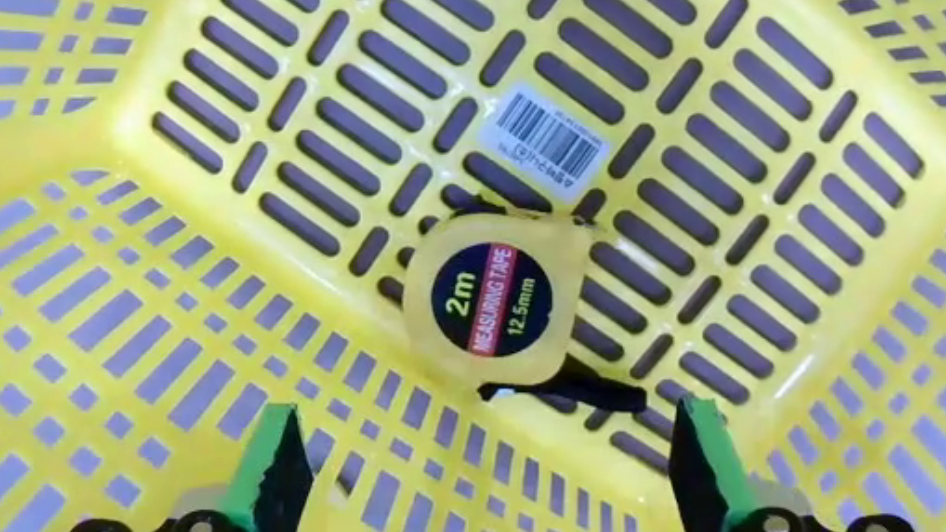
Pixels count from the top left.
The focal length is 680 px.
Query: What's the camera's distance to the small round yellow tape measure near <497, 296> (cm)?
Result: Estimated at 21.6 cm.
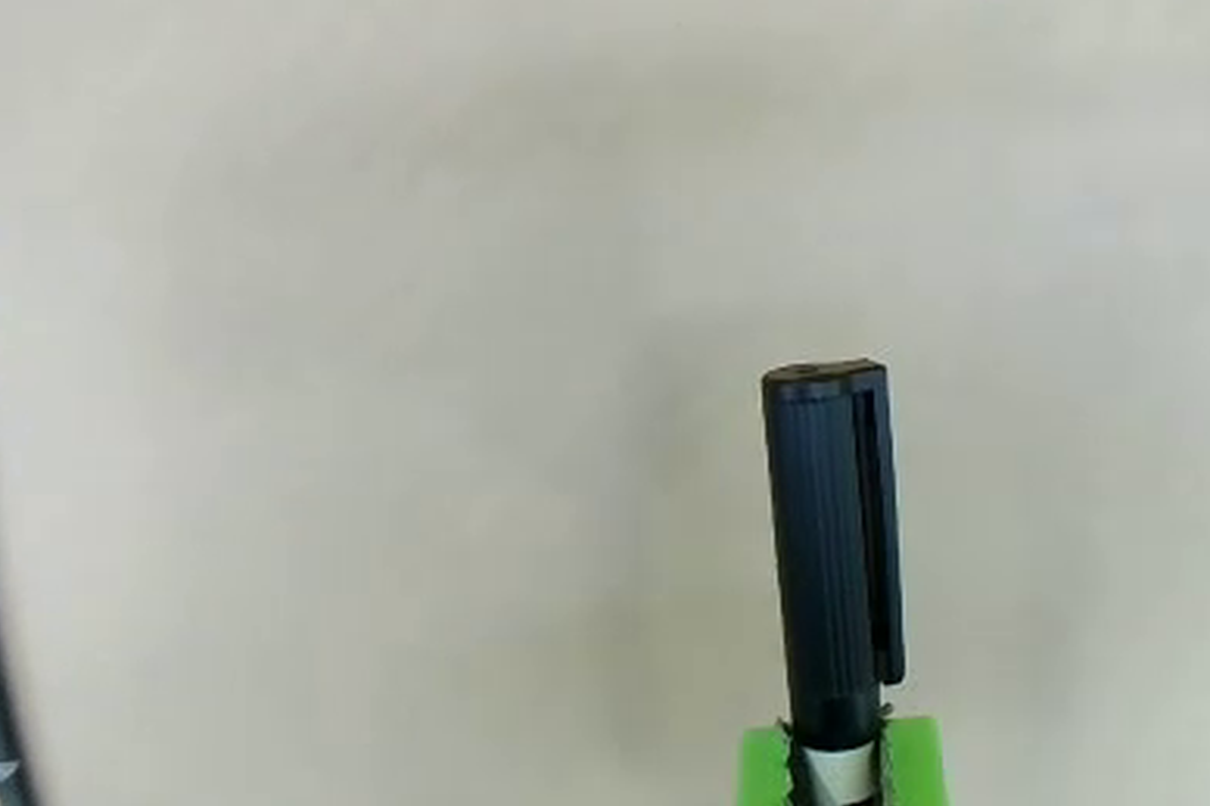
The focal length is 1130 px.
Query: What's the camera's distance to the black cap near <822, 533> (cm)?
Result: Estimated at 13.1 cm.
